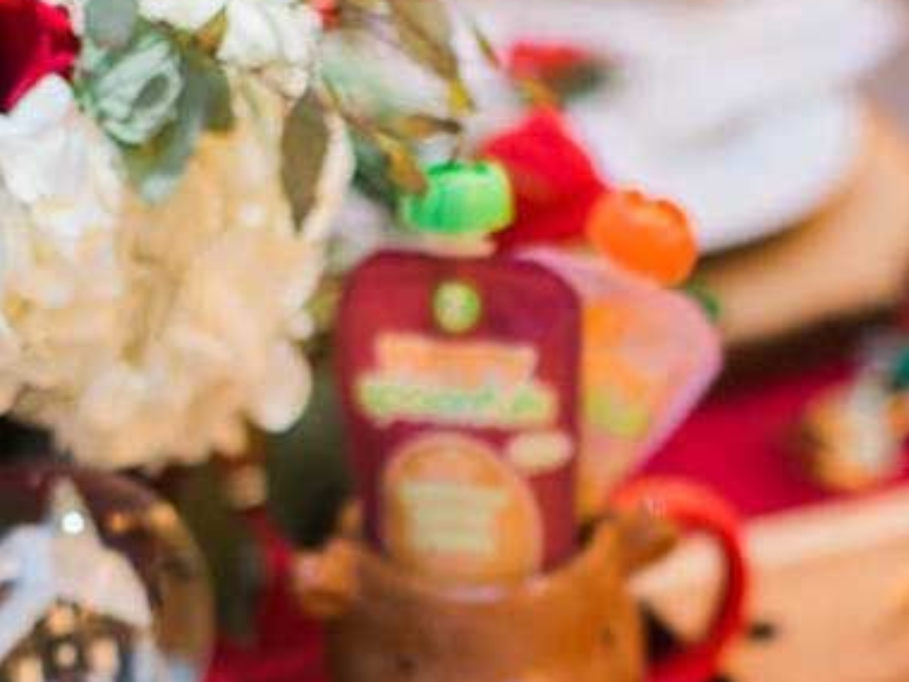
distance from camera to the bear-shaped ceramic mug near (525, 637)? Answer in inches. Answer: Roughly 46.3in.
